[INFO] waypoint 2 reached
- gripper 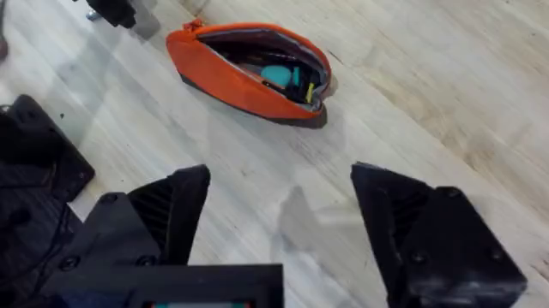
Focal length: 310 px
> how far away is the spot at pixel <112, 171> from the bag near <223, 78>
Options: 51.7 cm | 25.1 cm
25.1 cm
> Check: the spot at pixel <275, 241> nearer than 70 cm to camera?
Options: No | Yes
Yes
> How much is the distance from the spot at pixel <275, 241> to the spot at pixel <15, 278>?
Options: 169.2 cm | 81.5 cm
169.2 cm
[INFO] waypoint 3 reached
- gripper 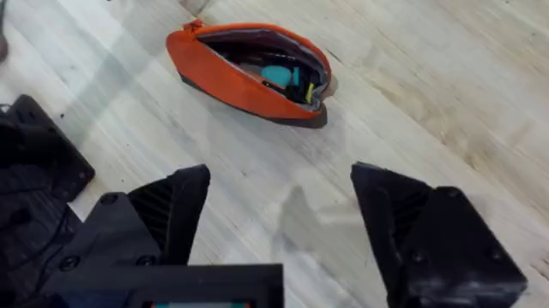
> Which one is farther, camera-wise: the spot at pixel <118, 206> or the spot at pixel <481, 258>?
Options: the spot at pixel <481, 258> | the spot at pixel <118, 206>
the spot at pixel <118, 206>
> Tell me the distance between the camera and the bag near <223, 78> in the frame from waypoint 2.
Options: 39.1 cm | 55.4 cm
39.1 cm
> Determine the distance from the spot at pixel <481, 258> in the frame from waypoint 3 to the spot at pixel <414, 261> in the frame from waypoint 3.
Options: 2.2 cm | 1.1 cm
2.2 cm
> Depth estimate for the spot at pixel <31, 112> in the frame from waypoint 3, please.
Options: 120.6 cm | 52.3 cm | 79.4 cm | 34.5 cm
52.3 cm
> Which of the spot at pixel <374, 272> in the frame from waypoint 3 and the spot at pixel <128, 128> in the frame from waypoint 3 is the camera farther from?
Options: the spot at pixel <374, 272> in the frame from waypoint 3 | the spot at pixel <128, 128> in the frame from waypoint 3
the spot at pixel <128, 128> in the frame from waypoint 3
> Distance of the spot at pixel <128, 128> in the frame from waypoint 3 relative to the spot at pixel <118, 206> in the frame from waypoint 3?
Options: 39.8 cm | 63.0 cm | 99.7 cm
39.8 cm
